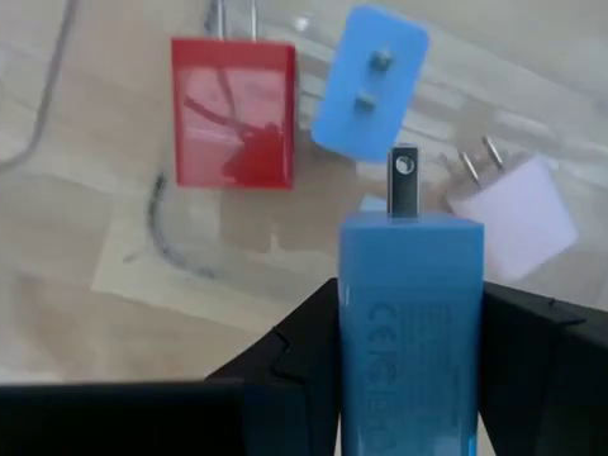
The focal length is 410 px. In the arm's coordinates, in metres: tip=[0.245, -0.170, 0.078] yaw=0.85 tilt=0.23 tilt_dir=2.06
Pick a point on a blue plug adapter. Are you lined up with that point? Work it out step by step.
Blue plug adapter: at (411, 331)
Going straight down, the gripper lands at: (404, 296)
Error right in the picture ≈ -0.003 m
Error up in the picture ≈ 0.002 m
Picture right, in the arm's axes = (cos(yaw), sin(yaw)) = (cos(0.85), sin(0.85)) = (0.660, 0.751)
Picture up, in the arm's axes = (-sin(yaw), cos(yaw)) = (-0.751, 0.660)
Move = error right · picture right + error up · picture up = -0.003 · (0.660, 0.751) + 0.002 · (-0.751, 0.660) = (-0.003, -0.001) m
New position = tip + move = (0.245, -0.170) + (-0.003, -0.001) = (0.242, -0.171) m
Distance to move = √((-0.003)² + (-0.001)²) = 0.003 m
Lined up (within 0.02 m)? 0.003 < 0.02, so yes
